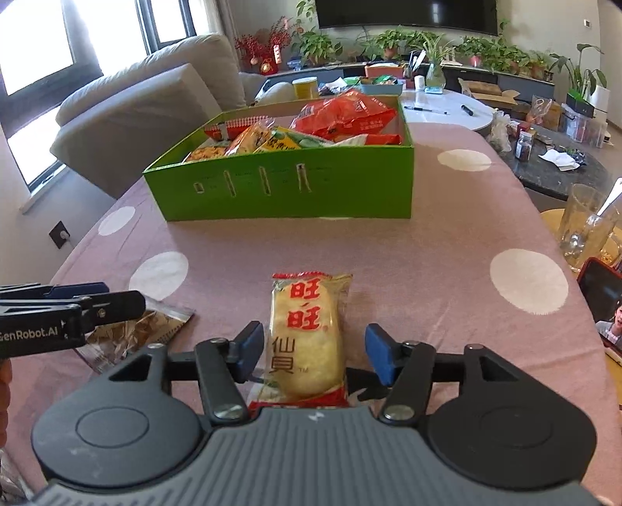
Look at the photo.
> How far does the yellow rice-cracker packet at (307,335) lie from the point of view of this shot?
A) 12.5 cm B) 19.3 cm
A
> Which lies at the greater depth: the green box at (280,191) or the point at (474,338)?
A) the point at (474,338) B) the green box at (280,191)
B
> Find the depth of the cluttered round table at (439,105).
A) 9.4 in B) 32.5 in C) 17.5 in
B
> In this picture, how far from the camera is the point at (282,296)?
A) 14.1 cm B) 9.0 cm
A
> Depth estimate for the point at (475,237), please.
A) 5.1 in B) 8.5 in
B
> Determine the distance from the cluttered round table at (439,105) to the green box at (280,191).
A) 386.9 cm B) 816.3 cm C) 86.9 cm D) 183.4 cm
C
